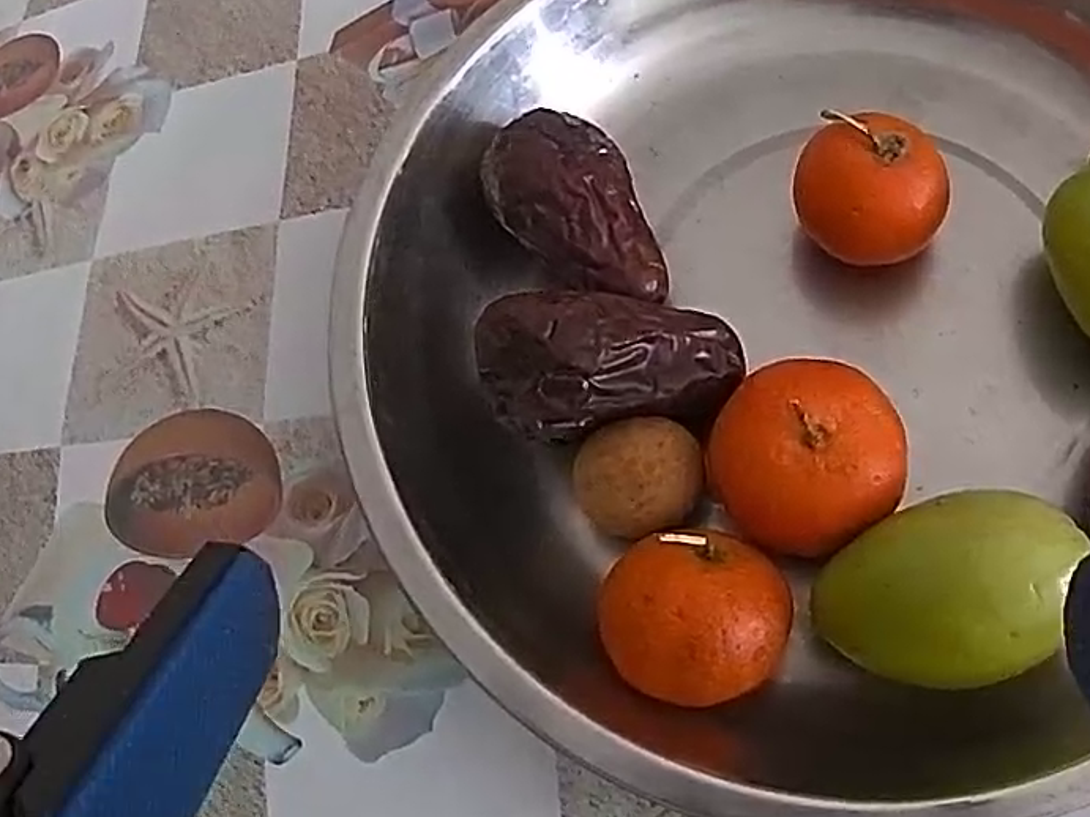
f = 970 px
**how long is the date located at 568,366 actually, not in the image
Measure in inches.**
2.1

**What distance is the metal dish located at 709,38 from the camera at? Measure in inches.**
10.4

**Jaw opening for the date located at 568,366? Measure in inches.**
1.0

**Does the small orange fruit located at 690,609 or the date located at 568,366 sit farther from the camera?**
date

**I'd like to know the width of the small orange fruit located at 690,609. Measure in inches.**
1.4

